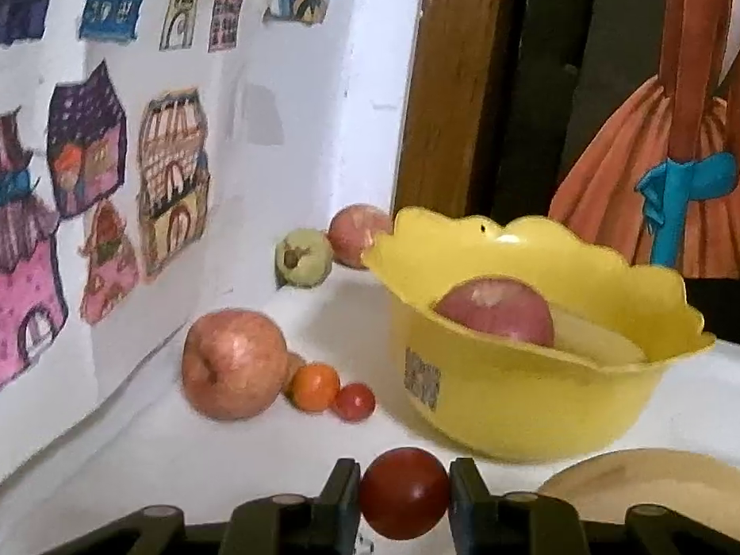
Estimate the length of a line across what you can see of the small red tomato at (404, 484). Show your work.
Real size ~ 2.3 cm
Edges: (404, 448), (404, 540)
Size in pixels = 540 - 448 = 92 px
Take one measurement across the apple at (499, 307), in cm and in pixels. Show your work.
Real size ~ 5.9 cm
Edges: (443, 298), (552, 316)
Size in pixels = sqrt((552 - 443)**2 + (316 - 298)**2) = 110 px
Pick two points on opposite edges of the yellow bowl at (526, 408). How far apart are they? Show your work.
Real size ~ 16.0 cm
Edges: (380, 282), (651, 394)
Size in pixels = sqrt((651 - 380)**2 + (394 - 282)**2) = 293 px
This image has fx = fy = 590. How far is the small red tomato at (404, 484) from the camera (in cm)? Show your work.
Distance from the camera = focal length * real size / size in pixels = 590 * 2.3 / 92 = 14.8 cm
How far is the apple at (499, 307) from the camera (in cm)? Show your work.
Distance from the camera = focal length * real size / size in pixels = 590 * 5.9 / 110 = 31.6 cm
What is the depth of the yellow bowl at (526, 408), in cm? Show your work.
Distance from the camera = focal length * real size / size in pixels = 590 * 16.0 / 293 = 32.2 cm
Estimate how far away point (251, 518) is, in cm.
9.5
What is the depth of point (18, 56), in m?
0.176
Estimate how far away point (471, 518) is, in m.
0.110
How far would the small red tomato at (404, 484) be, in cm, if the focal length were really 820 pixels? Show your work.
Distance from the camera = focal length * real size / size in pixels = 820 * 2.3 / 92 = 20.5 cm
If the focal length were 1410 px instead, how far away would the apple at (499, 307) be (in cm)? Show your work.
Distance from the camera = focal length * real size / size in pixels = 1410 * 5.9 / 110 = 75.6 cm
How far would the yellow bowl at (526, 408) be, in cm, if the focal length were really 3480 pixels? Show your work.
Distance from the camera = focal length * real size / size in pixels = 3480 * 16.0 / 293 = 190.0 cm
